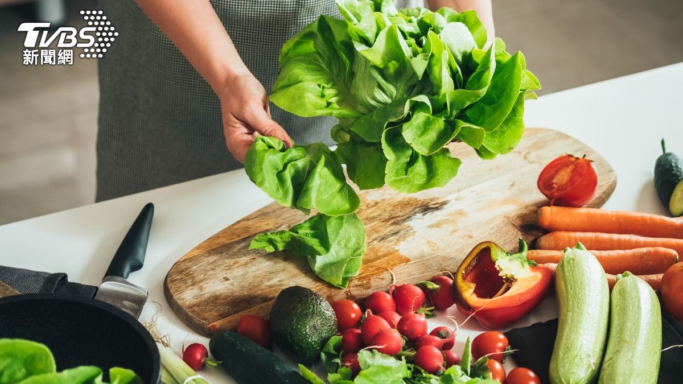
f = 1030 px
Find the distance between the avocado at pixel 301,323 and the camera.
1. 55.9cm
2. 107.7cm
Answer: 2. 107.7cm
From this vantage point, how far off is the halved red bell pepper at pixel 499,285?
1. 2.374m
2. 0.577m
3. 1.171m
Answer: 3. 1.171m
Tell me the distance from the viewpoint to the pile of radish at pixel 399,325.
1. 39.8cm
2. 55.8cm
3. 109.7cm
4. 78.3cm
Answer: 3. 109.7cm
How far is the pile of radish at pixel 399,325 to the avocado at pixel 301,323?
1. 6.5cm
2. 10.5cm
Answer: 2. 10.5cm
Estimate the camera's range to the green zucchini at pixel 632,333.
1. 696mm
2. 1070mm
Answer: 2. 1070mm
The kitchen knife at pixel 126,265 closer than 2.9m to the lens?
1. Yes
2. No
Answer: 1. Yes
